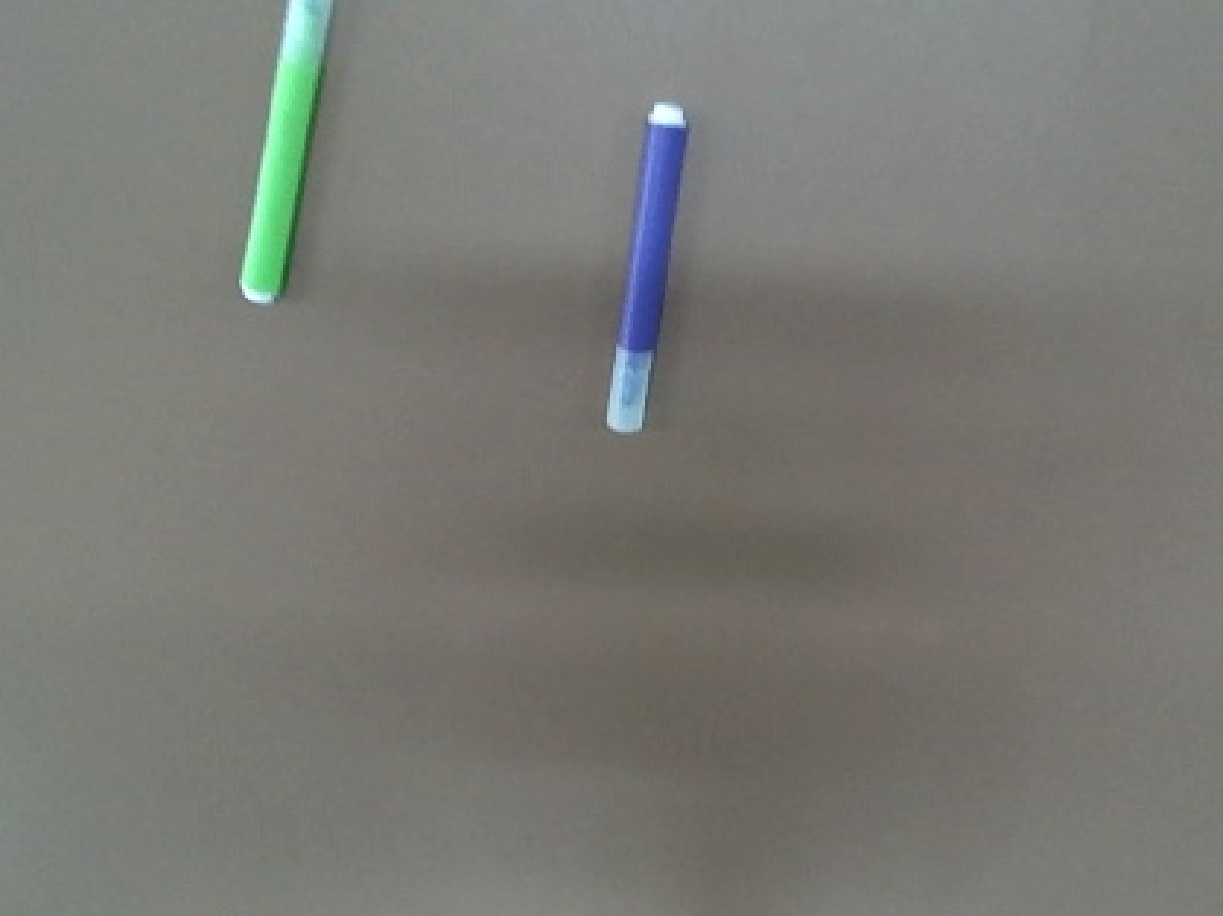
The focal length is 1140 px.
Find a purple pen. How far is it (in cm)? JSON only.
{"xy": [649, 269], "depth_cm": 45.7}
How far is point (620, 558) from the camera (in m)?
0.512
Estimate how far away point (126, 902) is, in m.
0.608
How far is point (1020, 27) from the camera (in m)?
0.420
